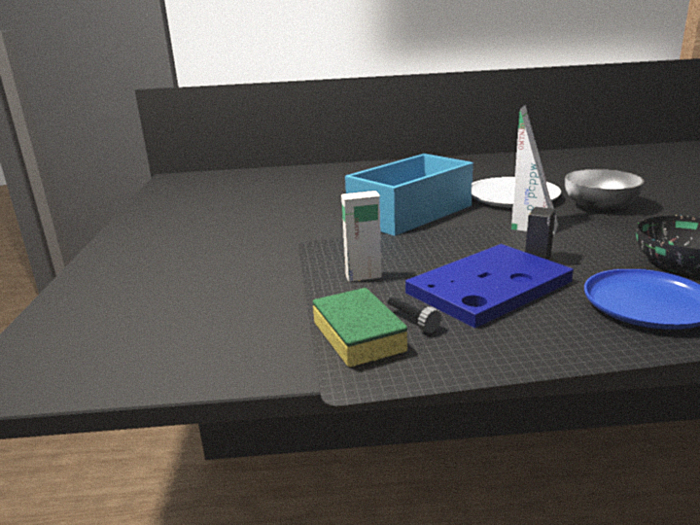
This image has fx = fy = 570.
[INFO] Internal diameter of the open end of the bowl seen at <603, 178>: 12.2 cm
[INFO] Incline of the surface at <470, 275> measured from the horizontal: 0°
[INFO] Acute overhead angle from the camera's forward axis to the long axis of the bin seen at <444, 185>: 49°
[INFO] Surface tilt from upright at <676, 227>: 16°
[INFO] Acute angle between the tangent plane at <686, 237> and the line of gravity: 36°
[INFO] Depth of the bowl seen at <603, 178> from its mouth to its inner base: 4.9 cm
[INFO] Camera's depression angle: 24°
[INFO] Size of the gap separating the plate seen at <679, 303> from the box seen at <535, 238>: 8.0 cm
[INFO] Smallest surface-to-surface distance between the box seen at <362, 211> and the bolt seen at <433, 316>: 9.4 cm
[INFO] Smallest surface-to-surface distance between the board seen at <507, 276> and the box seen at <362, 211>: 5.8 cm
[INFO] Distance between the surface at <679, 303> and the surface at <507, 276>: 20.0 cm
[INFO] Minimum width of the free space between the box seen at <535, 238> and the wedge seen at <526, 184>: 9.3 cm
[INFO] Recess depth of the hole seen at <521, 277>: 0.5 cm
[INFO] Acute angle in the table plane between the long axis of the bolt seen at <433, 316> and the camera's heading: 37°
